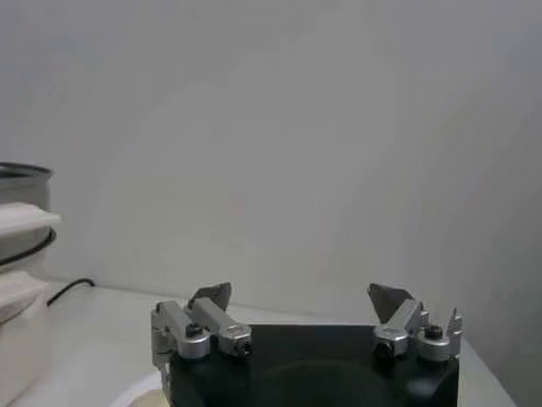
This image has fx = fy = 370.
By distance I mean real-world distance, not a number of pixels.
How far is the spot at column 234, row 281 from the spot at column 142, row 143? About 10.6 inches.
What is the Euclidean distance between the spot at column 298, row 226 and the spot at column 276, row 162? About 4.1 inches.
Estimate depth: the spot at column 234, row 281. About 23.8 inches.
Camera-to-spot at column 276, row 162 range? About 22.1 inches.
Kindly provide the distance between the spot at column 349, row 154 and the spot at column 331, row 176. About 1.6 inches.
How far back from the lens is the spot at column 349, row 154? About 21.2 inches.
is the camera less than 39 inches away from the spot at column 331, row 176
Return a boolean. True
